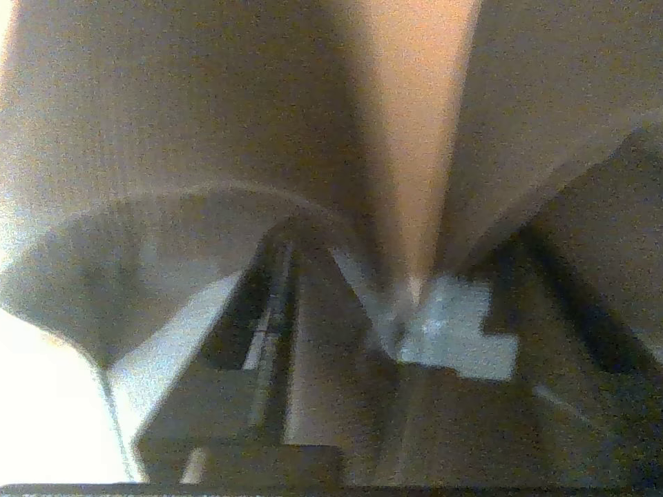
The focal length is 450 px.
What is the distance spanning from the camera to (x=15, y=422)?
22.0cm

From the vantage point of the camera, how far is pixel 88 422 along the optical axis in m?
0.214

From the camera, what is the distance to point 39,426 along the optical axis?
21.8 cm

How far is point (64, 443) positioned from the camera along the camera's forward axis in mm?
214
